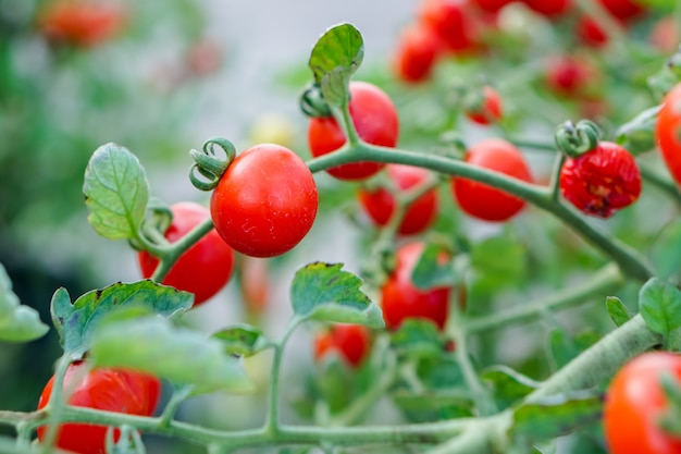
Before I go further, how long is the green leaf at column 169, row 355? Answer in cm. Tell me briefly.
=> Around 3.1 cm, longest side.
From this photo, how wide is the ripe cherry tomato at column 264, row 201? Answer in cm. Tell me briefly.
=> Somewhere near 2.4 cm.
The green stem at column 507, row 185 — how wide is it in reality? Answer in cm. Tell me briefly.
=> Maybe 0.4 cm.
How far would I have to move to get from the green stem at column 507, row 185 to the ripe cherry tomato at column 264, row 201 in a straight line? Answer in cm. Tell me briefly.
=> About 6.7 cm.
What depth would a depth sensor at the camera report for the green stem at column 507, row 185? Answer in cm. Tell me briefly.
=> Somewhere near 33.2 cm.
